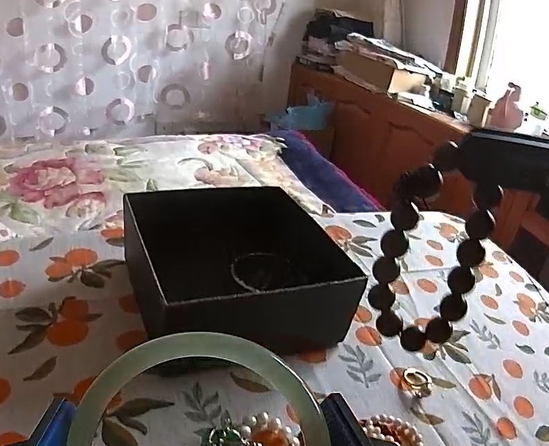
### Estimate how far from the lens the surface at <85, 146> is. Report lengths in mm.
About 1235mm from the camera.

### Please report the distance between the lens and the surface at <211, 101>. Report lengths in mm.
I'd say 2154mm.

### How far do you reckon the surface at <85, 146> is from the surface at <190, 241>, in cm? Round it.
The distance is about 108cm.

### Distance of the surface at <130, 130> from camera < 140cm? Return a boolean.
False

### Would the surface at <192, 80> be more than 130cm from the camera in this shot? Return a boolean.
True

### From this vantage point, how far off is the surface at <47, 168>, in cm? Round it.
Its depth is about 108cm.

